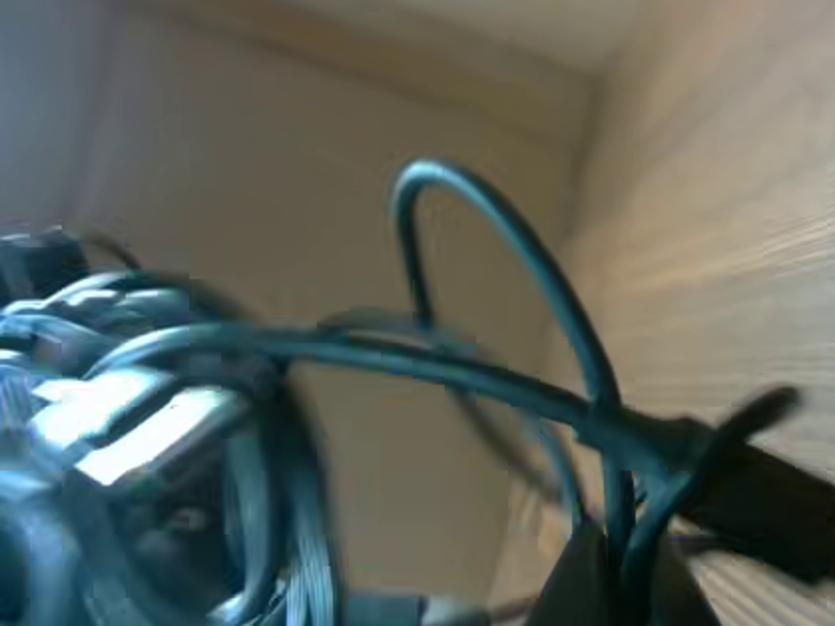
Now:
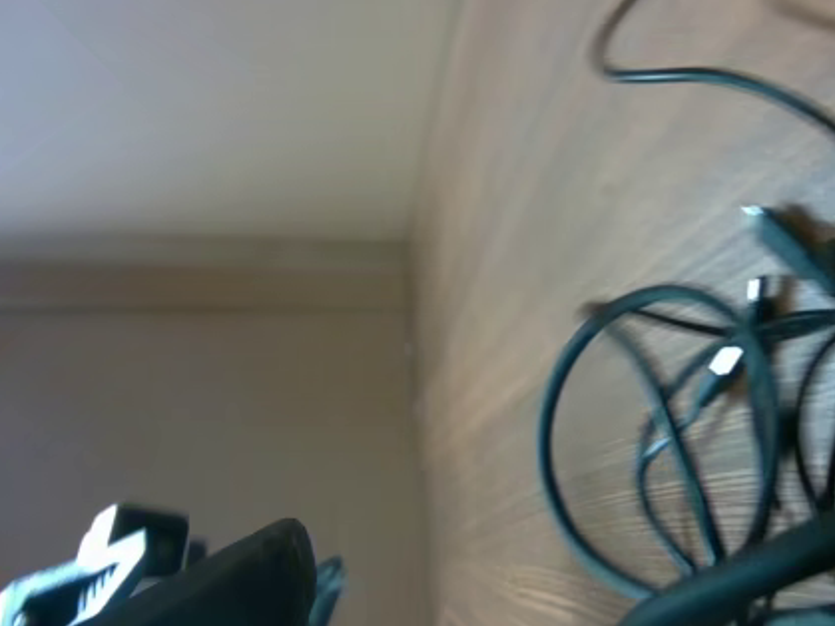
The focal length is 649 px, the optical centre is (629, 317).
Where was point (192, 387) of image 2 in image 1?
[360, 160]
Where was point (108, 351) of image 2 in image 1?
[295, 99]
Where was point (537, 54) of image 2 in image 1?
out of view
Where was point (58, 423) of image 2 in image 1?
[239, 154]
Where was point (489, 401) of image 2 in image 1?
[681, 267]
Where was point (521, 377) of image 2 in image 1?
[748, 252]
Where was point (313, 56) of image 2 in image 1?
out of view
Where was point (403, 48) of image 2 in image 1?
out of view
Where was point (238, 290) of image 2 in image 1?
[425, 76]
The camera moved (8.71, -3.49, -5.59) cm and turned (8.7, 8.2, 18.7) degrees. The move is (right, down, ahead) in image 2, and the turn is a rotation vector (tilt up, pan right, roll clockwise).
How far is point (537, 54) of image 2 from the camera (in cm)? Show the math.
Match in image 1: out of view, so can't triangulate
Estimated depth: about 41.4 cm
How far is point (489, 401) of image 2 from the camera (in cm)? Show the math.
Match in image 1: (681, 267)
Lens distortion: small
Corrected for the turn = (681, 267) rotated by (-8.7, -8.2, -18.7) degrees = (587, 365)
Parallax in x = 587 - 489 = 98 px
Pixels from centre = 587 - 629 = -42 px
Depth = (focal length * move right - pixels from centre * move ahead) / parallax = (649 * 8.71 - (-42) * (-5.59)) / 98 = (5652.79 - 234.78) / 98 = 5418.01 / 98 = 55.3 cm
